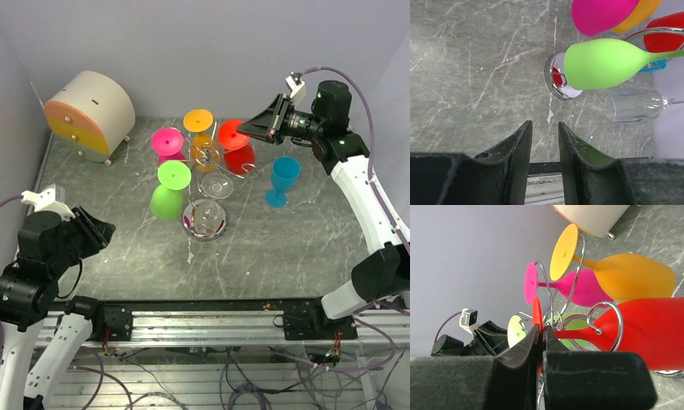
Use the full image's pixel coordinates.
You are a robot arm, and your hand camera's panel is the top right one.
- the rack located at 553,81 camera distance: 45.6 centimeters
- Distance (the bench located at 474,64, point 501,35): 10.2 centimeters
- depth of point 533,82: 44.3 centimeters
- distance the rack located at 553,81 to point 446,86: 25.5 centimeters
